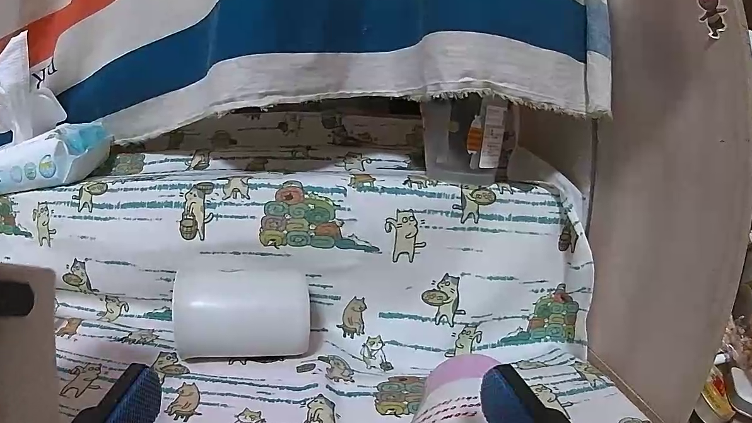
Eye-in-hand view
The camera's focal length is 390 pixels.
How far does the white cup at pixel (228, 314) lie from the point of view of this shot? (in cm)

29.9 cm, roughly.

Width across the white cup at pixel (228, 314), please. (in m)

Probably around 0.074 m.

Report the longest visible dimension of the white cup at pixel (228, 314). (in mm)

It's about 110 mm long.

